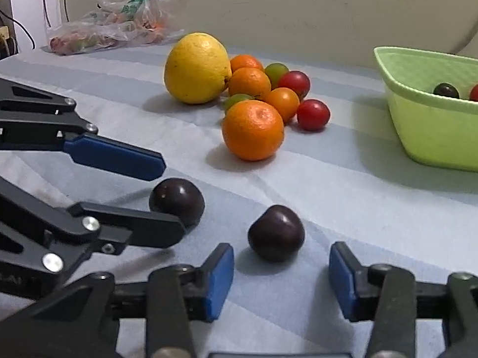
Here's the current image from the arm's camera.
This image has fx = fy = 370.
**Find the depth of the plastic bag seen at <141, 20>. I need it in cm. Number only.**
59.1

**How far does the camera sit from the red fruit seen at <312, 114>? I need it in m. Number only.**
0.272

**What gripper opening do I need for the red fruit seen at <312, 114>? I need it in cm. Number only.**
2.6

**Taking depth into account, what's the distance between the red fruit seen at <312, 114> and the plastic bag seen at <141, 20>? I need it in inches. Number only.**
18.8

